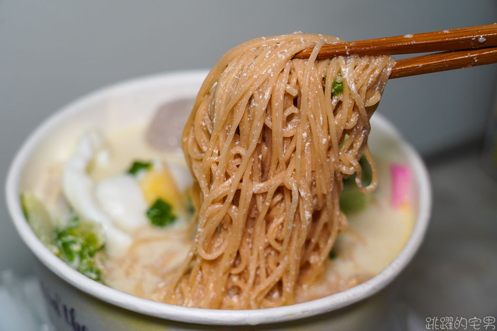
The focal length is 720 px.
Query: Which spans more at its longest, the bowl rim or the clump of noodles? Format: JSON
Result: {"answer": "bowl rim"}
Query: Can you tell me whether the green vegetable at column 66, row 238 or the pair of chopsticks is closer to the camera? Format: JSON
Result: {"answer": "pair of chopsticks"}
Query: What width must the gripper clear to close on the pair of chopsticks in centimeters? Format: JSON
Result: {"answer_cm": 1.2}
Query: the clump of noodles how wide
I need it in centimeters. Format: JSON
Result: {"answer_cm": 6.5}
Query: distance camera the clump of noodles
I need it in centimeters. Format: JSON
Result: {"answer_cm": 24.2}
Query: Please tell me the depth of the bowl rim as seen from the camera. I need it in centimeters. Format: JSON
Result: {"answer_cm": 22.3}
